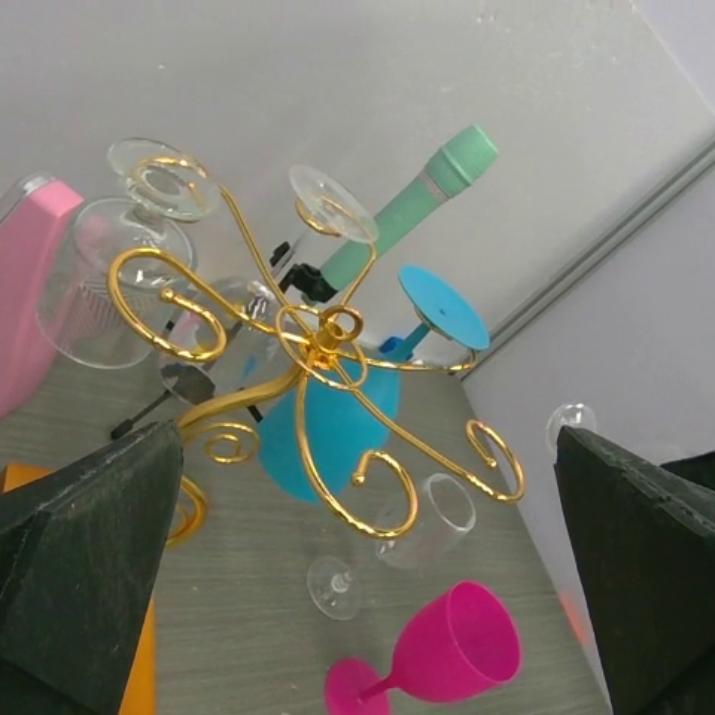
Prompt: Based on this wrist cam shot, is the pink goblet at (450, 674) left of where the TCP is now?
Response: no

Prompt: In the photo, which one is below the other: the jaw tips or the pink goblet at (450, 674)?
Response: In the photo, the pink goblet at (450, 674) is below the jaw tips.

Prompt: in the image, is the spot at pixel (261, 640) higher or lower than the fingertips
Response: The spot at pixel (261, 640) is lower in the image.

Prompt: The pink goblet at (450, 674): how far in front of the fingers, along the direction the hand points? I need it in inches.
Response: Moving straight along its axis, the tool tip reaches the level of the pink goblet at (450, 674) after 2.0 in.

